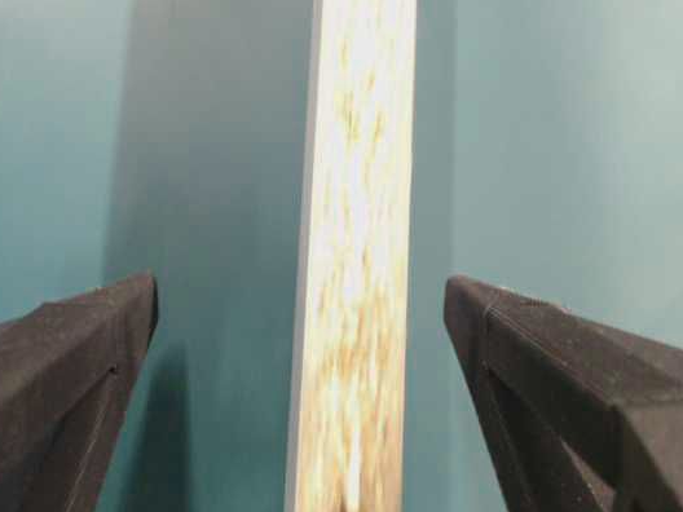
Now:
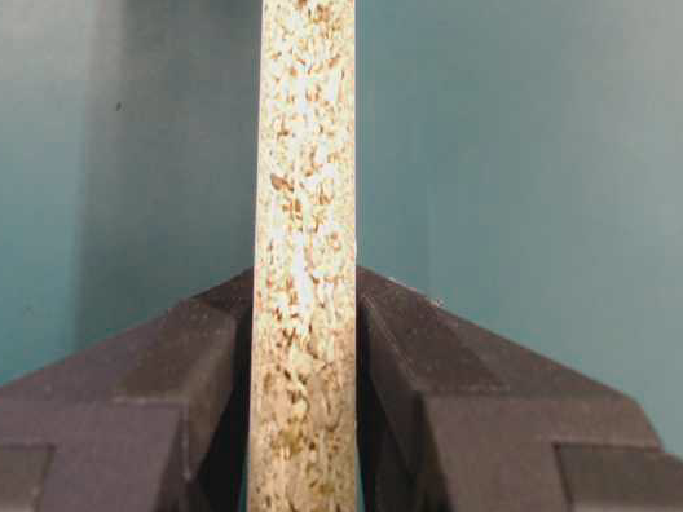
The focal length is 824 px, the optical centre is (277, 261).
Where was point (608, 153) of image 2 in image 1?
[633, 121]
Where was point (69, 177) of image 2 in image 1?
[114, 111]
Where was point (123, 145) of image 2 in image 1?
[169, 83]
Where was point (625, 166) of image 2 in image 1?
[648, 135]
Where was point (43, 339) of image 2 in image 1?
[83, 266]
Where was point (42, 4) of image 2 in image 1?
out of view
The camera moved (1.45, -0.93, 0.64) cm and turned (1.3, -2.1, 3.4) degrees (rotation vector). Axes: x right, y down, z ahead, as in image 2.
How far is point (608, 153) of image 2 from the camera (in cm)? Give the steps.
Match in image 1: (633, 121)
Lens distortion: small
Corrected for the turn = (633, 121) rotated by (-1.3, 2.1, -3.4) degrees = (659, 116)
Parallax in x = 659 - 608 = 51 px
Pixels from centre = 659 - 277 = 382 px
Depth = (focal length · move right - pixels from centre · move ahead) / parallax = (824 · 1.45 - 382 · 0.64) / 51 = (1194.8 - 244.48) / 51 = 950.32 / 51 = 18.6 cm
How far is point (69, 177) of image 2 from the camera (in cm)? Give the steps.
Match in image 1: (114, 111)
Lens distortion: small
Corrected for the turn = (114, 111) rotated by (-1.3, 2.1, -3.4) degrees = (138, 140)
Parallax in x = 138 - 69 = 69 px
Pixels from centre = 138 - 277 = -139 px
Depth = (focal length · move right - pixels from centre · move ahead) / parallax = (824 · 1.45 - (-139) · 0.64) / 69 = (1194.8 - (-88.96)) / 69 = 1283.76 / 69 = 18.6 cm
